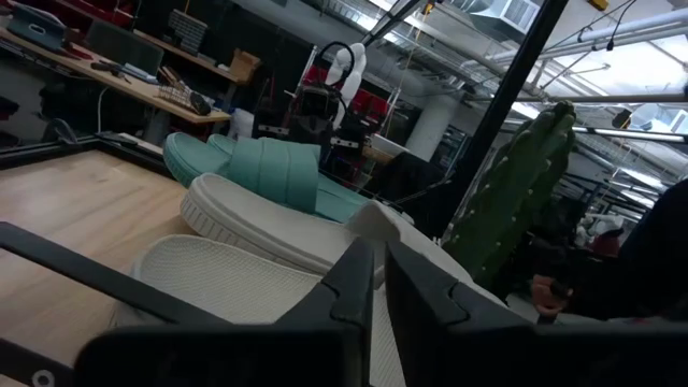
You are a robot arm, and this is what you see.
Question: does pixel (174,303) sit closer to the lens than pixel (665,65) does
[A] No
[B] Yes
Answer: B

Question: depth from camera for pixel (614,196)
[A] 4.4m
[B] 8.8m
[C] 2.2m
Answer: A

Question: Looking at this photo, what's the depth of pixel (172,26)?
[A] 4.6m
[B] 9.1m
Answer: A

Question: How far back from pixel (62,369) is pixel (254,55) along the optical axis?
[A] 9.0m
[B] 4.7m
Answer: B

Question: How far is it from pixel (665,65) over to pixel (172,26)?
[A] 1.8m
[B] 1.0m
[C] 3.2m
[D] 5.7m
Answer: D

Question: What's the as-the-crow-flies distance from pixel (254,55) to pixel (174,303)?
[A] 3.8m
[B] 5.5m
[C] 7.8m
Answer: B

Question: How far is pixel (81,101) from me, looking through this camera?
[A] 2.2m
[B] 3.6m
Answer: A

